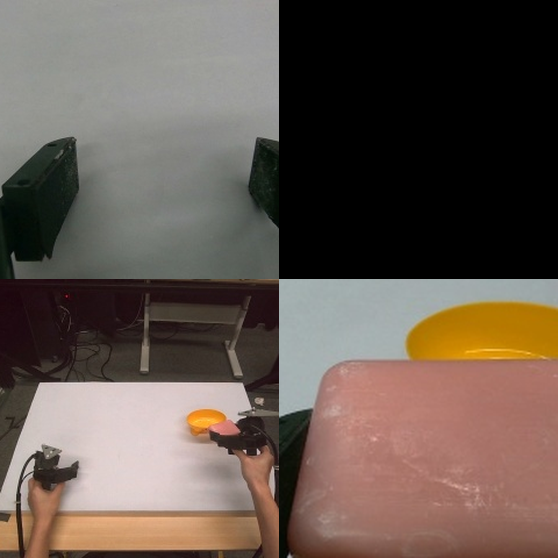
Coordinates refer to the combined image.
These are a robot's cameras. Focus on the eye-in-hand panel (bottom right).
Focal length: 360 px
- I'd like to know the distance between the bowl near (x=521, y=335) and pixel (x=279, y=457). Tell me briefly.
- Approximately 183 mm.
- Looking at this photo, what's the depth of the bowl near (x=521, y=335)? Tell me briefly.
- Depth: 220 mm.
- Any idea how far pixel (x=486, y=474) is from the soap near (x=472, y=465)? Tell me briefly.
- Just about 3 mm.
- What's the camera depth reading for pixel (x=410, y=390)? Tell me briefly.
- Roughly 84 mm.
- Would the soap near (x=472, y=465) be more than 30 mm from the camera in this shot? Yes or no?
- yes
- distance camera pixel (x=536, y=459)
Tell me briefly.
- It's roughly 72 mm from the lens.
